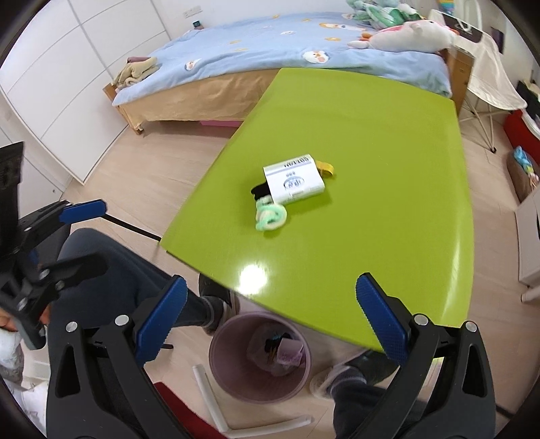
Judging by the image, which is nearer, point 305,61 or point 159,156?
point 305,61

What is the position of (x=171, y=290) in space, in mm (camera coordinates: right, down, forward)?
(-48, 35, 89)

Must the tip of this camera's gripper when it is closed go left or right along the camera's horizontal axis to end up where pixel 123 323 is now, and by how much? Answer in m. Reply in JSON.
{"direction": "left", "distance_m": 0.060}

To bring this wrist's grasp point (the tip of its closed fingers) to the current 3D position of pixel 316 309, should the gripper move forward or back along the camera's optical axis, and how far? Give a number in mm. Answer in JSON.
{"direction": "forward", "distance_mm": 79}

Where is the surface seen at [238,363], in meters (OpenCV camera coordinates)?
(-0.081, 0.367, 0.430)

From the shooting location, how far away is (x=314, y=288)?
21.9cm

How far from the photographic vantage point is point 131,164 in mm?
1183

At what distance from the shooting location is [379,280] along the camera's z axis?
205 millimetres

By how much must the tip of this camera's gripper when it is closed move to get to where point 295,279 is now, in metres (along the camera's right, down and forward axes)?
(0.028, 0.032, 0.101)

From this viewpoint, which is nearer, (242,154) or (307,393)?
(242,154)

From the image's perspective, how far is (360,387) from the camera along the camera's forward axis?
0.913 ft

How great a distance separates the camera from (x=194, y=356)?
1.775 feet

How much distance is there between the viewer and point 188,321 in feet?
1.232

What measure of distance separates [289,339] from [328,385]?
0.169m

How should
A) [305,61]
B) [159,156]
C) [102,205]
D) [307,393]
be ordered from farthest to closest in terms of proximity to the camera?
[159,156] > [305,61] > [307,393] > [102,205]

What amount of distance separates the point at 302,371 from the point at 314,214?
1.296 feet

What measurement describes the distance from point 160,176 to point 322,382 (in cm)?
115.9

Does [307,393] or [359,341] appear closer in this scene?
[359,341]

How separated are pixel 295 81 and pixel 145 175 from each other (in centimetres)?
101.7

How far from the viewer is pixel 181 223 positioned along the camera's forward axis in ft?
1.006

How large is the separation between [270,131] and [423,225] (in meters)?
0.300

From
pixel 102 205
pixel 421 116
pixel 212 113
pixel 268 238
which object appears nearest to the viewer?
pixel 102 205

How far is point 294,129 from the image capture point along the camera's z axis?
1.146ft

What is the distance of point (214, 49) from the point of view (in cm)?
79.5

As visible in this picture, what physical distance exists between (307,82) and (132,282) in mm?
554

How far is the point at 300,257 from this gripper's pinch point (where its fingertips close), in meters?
0.117

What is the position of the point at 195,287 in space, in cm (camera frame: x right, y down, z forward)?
(-26.2, 24.4, 67.4)
